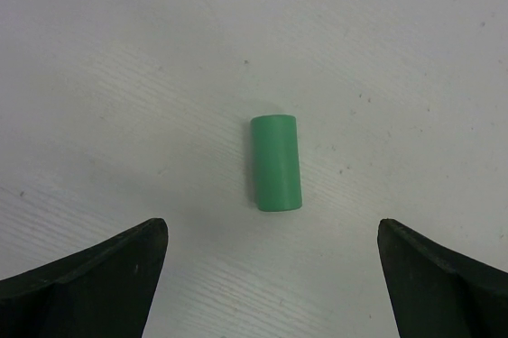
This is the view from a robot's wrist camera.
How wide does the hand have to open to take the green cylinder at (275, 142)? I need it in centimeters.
2.9
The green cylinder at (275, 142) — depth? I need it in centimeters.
21.8
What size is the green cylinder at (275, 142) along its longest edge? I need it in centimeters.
5.9
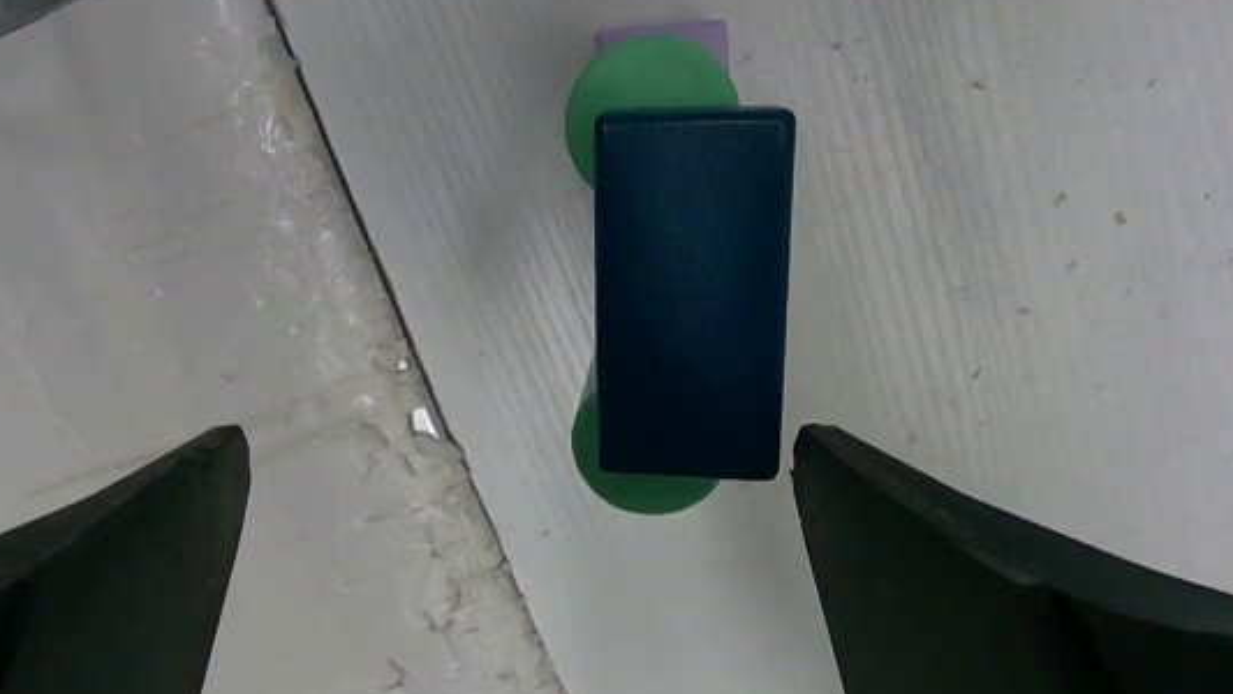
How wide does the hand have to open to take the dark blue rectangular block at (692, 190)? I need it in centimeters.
2.9
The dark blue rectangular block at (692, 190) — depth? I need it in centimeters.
13.8
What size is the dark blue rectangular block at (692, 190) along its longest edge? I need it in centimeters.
5.8
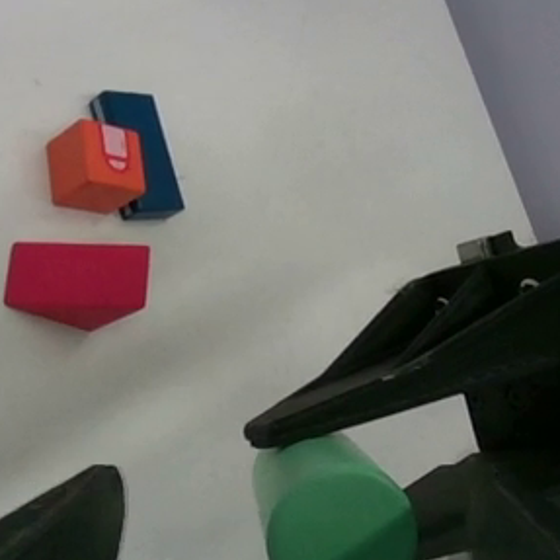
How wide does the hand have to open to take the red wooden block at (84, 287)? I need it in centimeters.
3.5
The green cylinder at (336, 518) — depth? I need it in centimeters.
14.8
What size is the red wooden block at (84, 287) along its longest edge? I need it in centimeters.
5.8
